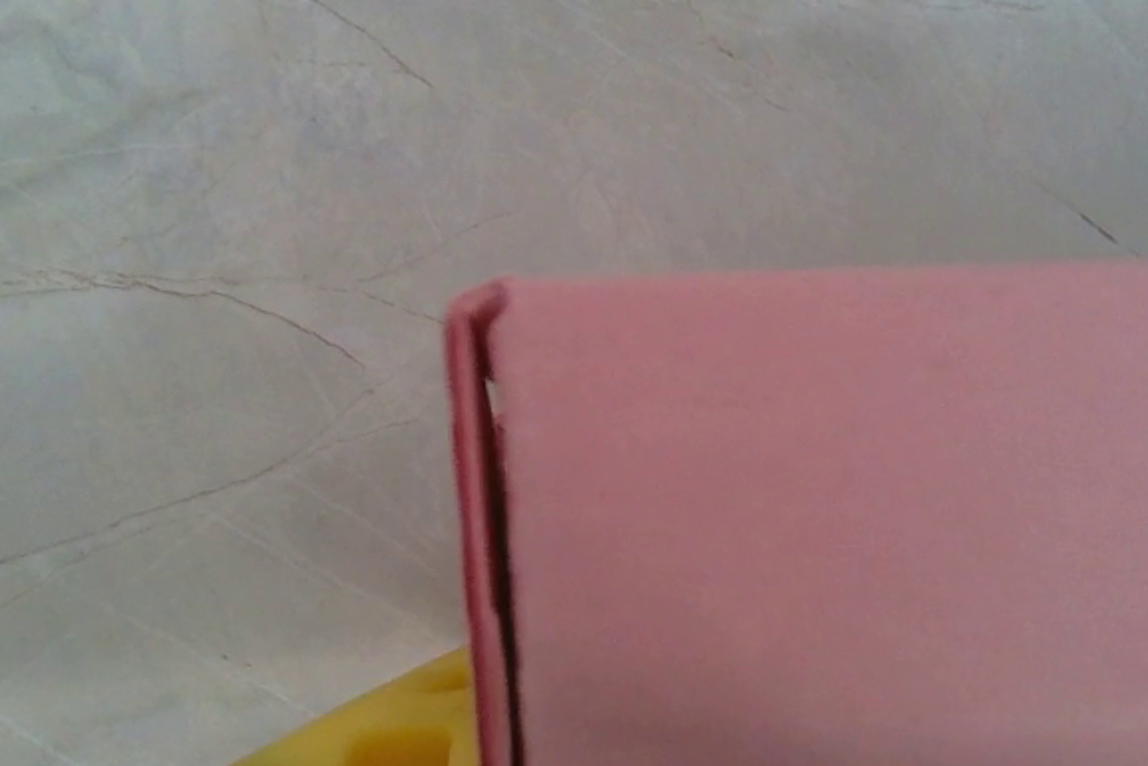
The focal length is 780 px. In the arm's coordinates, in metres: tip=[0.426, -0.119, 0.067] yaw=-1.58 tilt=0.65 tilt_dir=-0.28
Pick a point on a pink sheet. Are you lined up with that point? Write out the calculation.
Pink sheet: pixel (820, 566)
Where the gripper would land, going straight down: (481, 642)
Offset right in the image: about 0.007 m
Offset up in the image: about 0.017 m
Image right, in the arm's axes = (cos(yaw), sin(yaw)) = (cos(-1.58), sin(-1.58)) = (-0.009, -1.000)
Image up, in the arm's axes = (-sin(yaw), cos(yaw)) = (1.000, -0.009)
Move = offset right * image right + offset up * image up = 0.007 * (-0.009, -1.000) + 0.017 * (1.000, -0.009) = (0.017, -0.007) m
New position = tip + move = (0.426, -0.119) + (0.017, -0.007) = (0.443, -0.126) m
Distance to move = sqrt(0.017^2 + (-0.007)^2) = 0.018 m
Lined up (within 0.02 m)? 0.018 < 0.02, so yes
